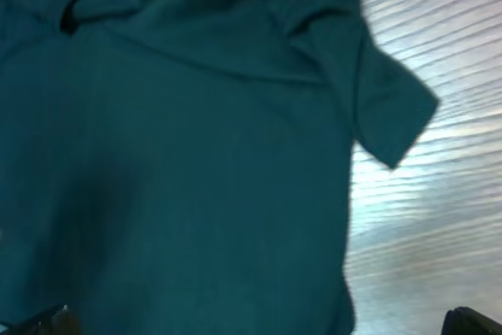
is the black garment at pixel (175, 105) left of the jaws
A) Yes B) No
A

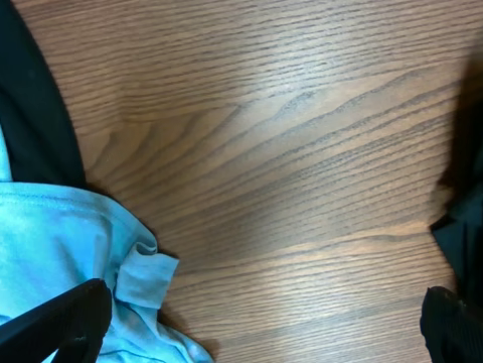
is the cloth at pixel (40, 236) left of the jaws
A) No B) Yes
B

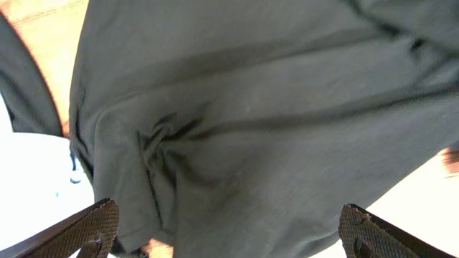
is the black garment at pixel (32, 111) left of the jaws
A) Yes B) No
A

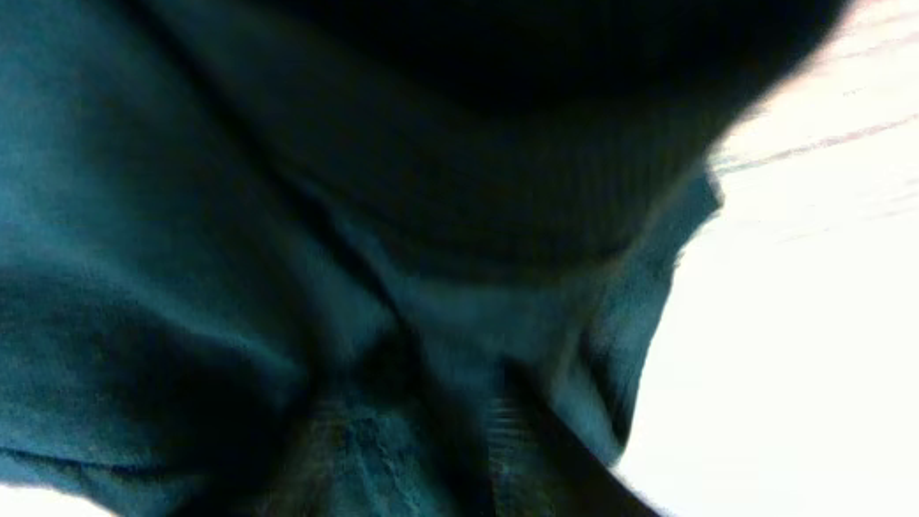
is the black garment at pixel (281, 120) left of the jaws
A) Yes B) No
A

